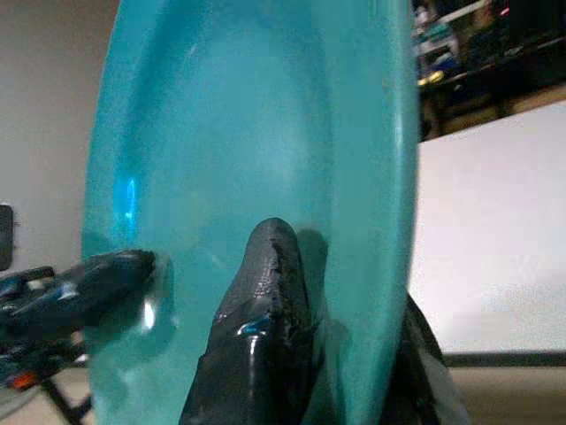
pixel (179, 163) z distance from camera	0.17 m
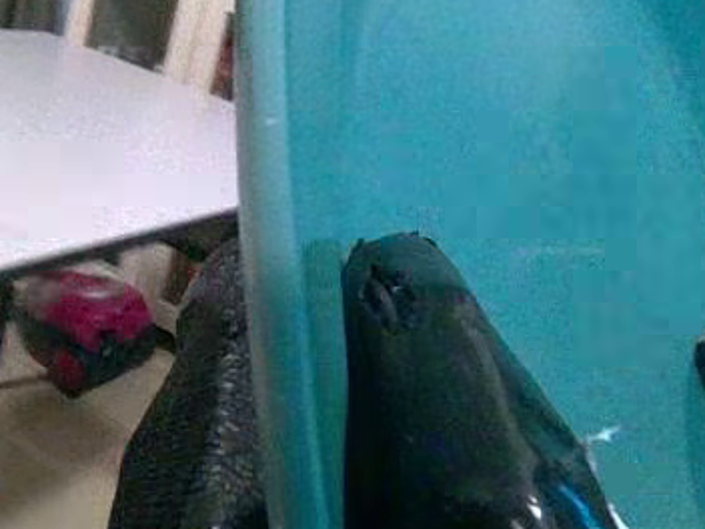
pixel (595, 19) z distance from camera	0.14 m
